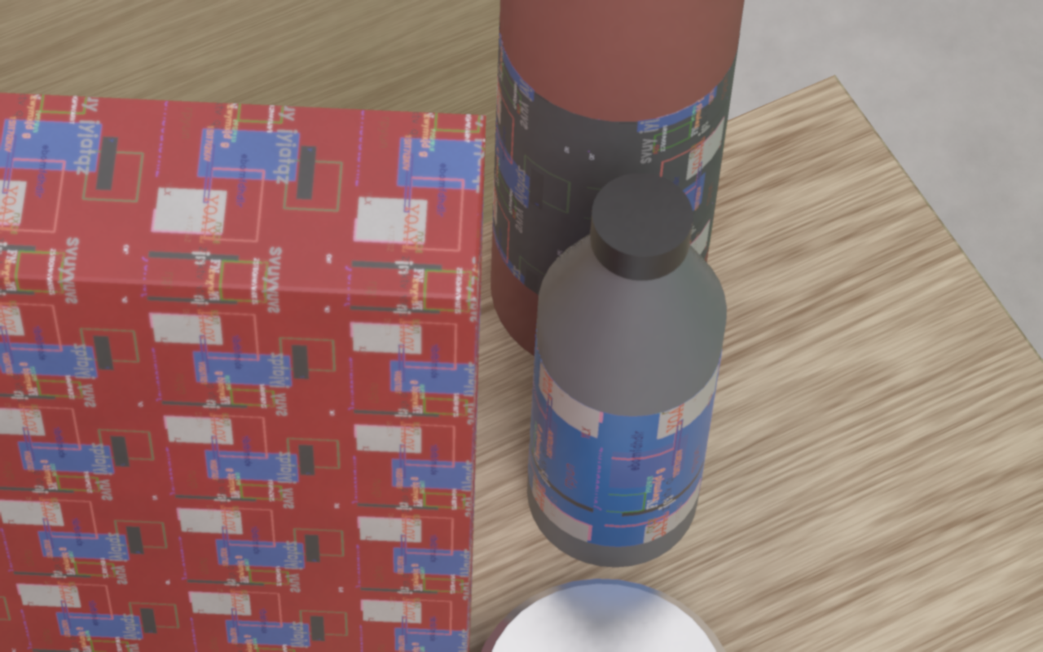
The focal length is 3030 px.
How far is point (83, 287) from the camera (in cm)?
74.8
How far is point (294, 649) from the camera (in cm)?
91.4
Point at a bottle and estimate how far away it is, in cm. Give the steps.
Pixel: (624, 379)
Edges: (534, 363), (717, 376)
Size in pixels = sqrt((717 - 534)^2 + (376 - 363)^2) = 183 px
Actual size ≈ 5.7 cm
Depth = focal length * actual size / size in pixels = 3030 * 5.7 / 183 = 94.4 cm
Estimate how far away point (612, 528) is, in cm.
99.8
